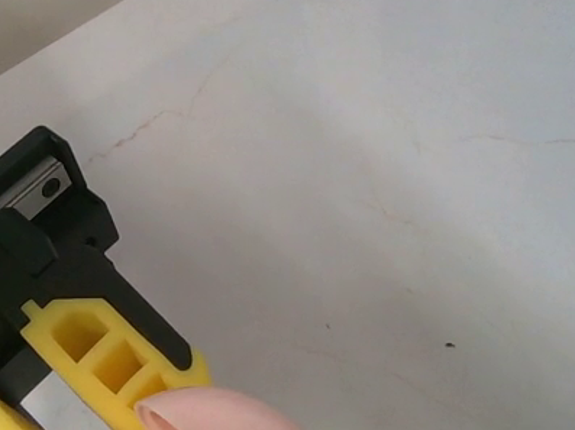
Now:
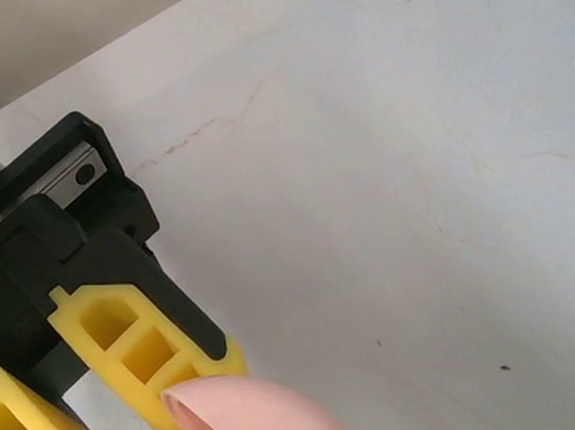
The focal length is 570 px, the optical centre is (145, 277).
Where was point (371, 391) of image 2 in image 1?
[320, 374]
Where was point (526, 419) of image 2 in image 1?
[471, 394]
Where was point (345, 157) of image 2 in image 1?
[292, 144]
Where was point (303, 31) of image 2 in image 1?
[250, 23]
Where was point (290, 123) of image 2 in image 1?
[238, 113]
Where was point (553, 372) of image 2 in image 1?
[496, 347]
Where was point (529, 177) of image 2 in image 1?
[468, 159]
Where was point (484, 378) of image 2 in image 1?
[430, 356]
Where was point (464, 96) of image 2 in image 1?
[405, 83]
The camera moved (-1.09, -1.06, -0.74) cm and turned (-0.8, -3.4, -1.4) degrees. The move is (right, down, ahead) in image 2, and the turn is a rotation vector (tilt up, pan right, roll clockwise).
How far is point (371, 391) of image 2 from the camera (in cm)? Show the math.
Same point in image 1: (320, 374)
Lens distortion: small
Without the rotation = (320, 374) rotated by (0.8, 3.4, 1.4) degrees = (355, 372)
Parallax in y = 372 − 391 = -19 px
Pixels from centre = 372 − 277 = 95 px
Depth = (focal length × move down − pixels from centre × move ahead) ÷ parallax = (570 × (-1.06) − 95 × (-0.74)) ÷ (-19) = (-604.2 − (-70.3)) ÷ (-19) = -533.9 ÷ (-19) = 28.1 cm
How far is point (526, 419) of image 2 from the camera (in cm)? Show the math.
Same point in image 1: (471, 394)
Lens distortion: small
Without the rotation = (471, 394) rotated by (0.8, 3.4, 1.4) degrees = (513, 398)
Parallax in y = 398 − 419 = -21 px
Pixels from centre = 398 − 277 = 121 px
Depth = (focal length × move down − pixels from centre × move ahead) ÷ parallax = (570 × (-1.06) − 121 × (-0.74)) ÷ (-21) = (-604.2 − (-89.54)) ÷ (-21) = -514.66 ÷ (-21) = 24.5 cm
